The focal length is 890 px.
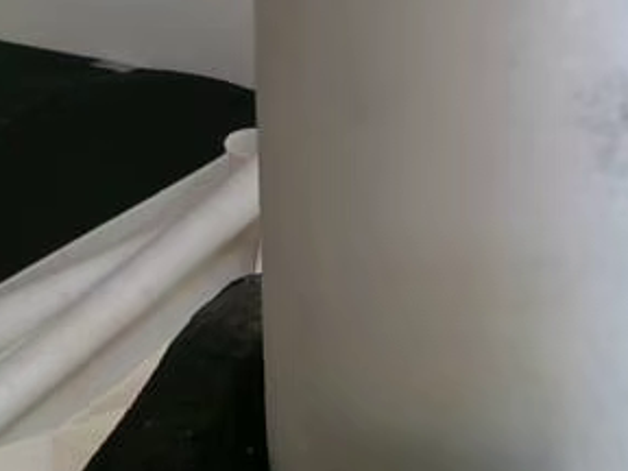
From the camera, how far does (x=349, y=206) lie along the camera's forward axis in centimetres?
5.5

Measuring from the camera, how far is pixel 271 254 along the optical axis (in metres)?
0.061

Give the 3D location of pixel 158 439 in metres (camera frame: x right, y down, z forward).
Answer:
(-0.011, 0.015, 0.066)

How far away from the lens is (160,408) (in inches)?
2.71

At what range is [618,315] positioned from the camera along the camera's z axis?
54 millimetres

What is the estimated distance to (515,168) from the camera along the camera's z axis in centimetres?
5.2

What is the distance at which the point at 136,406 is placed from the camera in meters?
0.071

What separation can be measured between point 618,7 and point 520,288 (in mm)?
18

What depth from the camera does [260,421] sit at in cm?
6.7

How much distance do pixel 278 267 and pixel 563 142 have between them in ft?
0.067

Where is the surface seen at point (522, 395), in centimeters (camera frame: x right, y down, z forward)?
(1.3, 1.0, 5.4)

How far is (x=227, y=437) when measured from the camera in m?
0.066

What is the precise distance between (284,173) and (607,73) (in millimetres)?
21

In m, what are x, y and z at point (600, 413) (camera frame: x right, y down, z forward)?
(0.018, 0.011, 0.055)

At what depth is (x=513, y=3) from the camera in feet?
0.167
